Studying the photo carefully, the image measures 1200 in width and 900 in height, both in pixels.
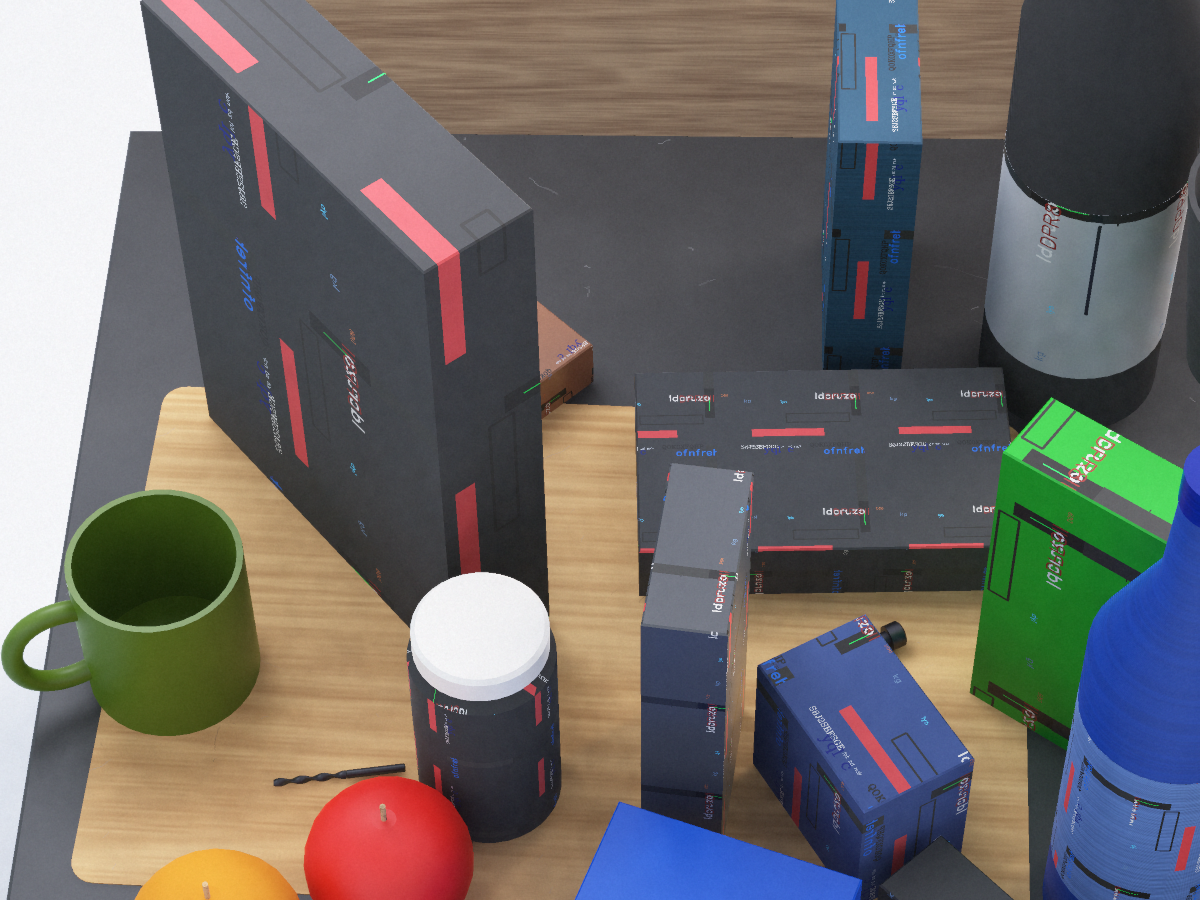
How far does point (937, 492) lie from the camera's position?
151.1cm

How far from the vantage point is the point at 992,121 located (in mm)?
1935

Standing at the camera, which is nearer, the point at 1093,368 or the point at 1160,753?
the point at 1160,753

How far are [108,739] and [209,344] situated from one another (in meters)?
0.20

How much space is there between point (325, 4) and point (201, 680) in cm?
56.1

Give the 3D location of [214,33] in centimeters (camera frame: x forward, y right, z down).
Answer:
(135.7, -16.3, -17.6)

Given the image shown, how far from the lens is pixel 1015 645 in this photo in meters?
1.43

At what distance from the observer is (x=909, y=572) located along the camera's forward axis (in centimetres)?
150.5

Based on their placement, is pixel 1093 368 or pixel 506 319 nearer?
pixel 506 319

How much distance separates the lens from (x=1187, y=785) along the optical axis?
1274 millimetres

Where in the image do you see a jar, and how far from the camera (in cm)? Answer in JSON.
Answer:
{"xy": [486, 703], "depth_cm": 134.8}

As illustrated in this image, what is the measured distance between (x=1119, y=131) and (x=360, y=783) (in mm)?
438

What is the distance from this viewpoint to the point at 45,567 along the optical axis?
234.6cm

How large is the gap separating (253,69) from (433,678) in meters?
0.27

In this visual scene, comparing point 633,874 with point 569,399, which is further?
point 569,399

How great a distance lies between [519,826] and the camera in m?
1.42

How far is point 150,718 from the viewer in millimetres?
1462

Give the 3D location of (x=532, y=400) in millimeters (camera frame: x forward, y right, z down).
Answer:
(1382, -29, -21)
